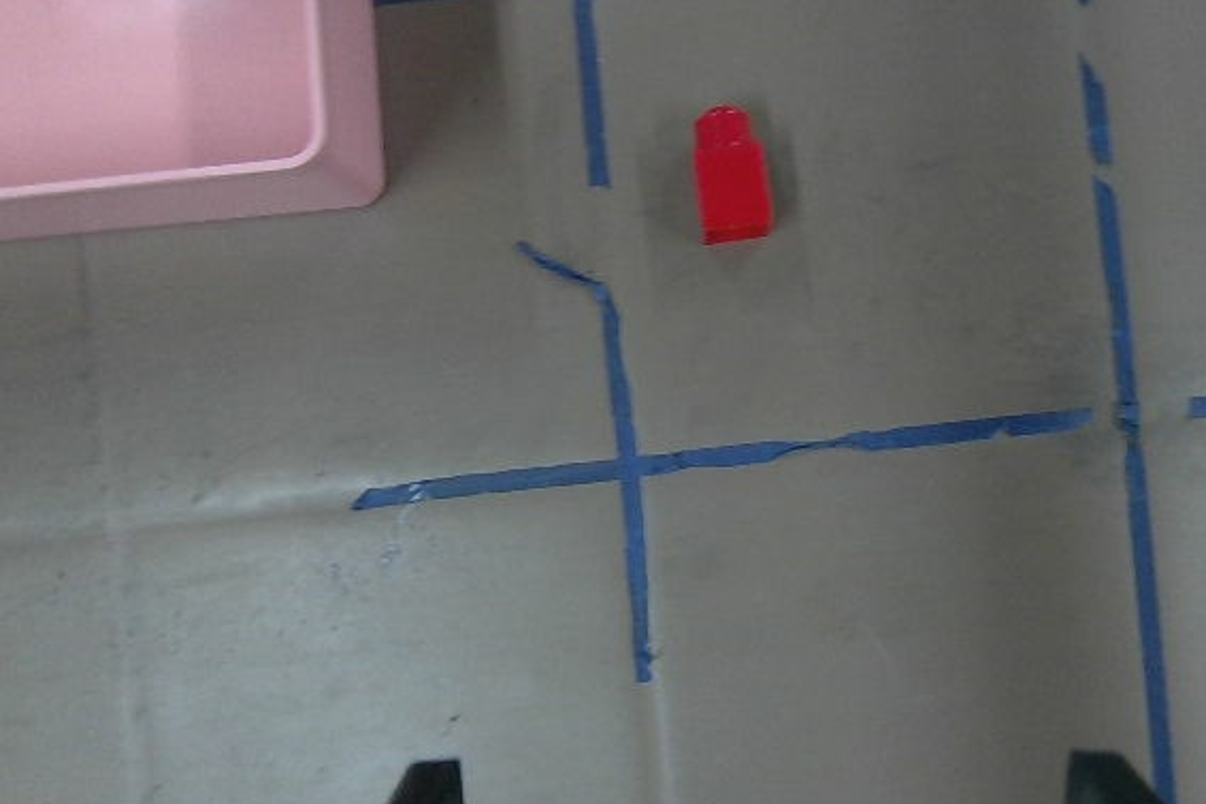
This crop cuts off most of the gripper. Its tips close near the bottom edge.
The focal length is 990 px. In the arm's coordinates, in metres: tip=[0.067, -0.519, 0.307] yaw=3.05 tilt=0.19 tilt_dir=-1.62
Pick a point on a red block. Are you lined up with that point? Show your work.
Red block: pixel (731, 165)
Going straight down, the gripper lands at: (720, 596)
Error right in the image ≈ 0.008 m
Error up in the image ≈ 0.195 m
Image right, in the arm's axes = (cos(yaw), sin(yaw)) = (cos(3.05), sin(3.05)) = (-0.996, 0.091)
Image up, in the arm's axes = (-sin(yaw), cos(yaw)) = (-0.091, -0.996)
Move = error right · image right + error up · image up = 0.008 · (-0.996, 0.091) + 0.195 · (-0.091, -0.996) = (-0.026, -0.193) m
Goal = tip + move = (0.067, -0.519) + (-0.026, -0.193) = (0.041, -0.712) m
Distance to move = √((-0.026)² + (-0.193)²) = 0.195 m
Lined up (within 0.02 m)? 0.195 ≥ 0.02, so no
